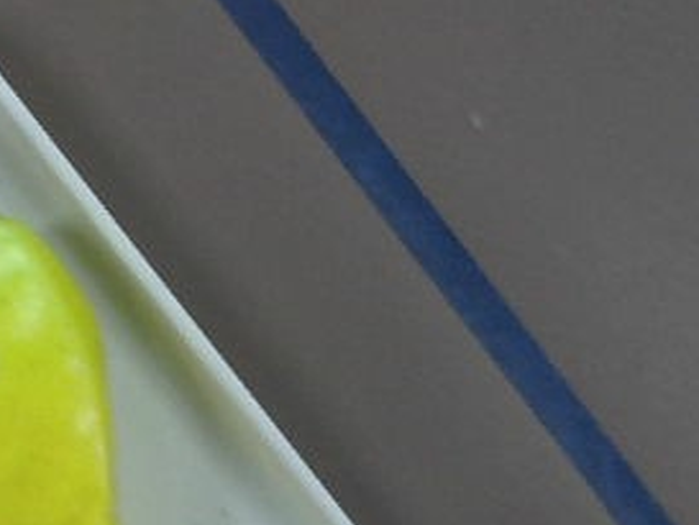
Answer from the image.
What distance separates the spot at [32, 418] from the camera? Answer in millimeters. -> ~196 millimeters
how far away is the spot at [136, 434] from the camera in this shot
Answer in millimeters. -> ~233 millimeters
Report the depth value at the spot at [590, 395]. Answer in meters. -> ~0.262 meters
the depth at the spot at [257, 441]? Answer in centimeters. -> ~23.5 centimeters
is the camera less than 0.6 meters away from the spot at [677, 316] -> Yes
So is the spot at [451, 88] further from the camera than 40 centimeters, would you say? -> No
